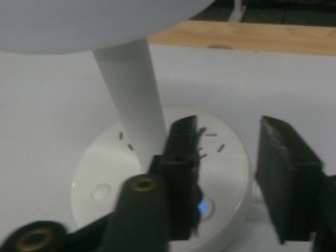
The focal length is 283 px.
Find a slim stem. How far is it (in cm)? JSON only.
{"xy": [129, 94], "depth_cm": 12.8}
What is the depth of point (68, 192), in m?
0.21
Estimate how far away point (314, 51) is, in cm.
34.2
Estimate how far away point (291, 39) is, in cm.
36.3
